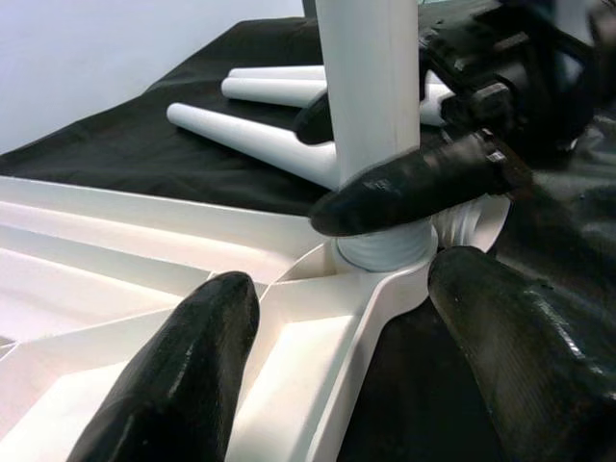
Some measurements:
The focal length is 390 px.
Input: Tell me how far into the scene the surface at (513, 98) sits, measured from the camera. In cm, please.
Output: About 14cm.
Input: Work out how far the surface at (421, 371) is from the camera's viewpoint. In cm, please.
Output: About 16cm.
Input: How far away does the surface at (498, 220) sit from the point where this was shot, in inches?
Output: About 8in.
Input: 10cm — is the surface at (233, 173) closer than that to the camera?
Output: No.
